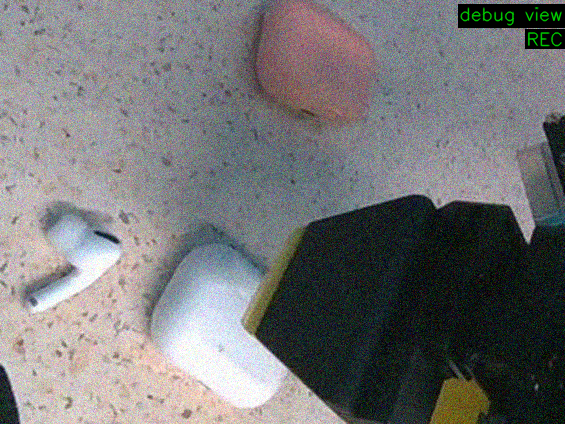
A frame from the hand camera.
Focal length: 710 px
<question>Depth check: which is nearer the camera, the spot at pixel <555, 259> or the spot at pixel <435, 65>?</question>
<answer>The spot at pixel <555, 259>.</answer>
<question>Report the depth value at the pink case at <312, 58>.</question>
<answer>11.2 inches.</answer>
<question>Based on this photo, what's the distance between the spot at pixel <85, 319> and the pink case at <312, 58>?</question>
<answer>5.2 inches.</answer>
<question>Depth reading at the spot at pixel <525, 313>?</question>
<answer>6.5 inches.</answer>
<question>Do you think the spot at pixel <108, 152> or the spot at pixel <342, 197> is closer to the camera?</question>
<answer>The spot at pixel <108, 152>.</answer>
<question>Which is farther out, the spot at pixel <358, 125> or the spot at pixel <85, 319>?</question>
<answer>The spot at pixel <358, 125>.</answer>
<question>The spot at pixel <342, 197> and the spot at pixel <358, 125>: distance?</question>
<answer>1.5 inches.</answer>
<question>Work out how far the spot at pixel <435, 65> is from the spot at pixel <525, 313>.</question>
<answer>9.5 inches.</answer>
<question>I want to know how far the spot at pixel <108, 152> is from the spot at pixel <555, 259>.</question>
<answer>5.9 inches.</answer>
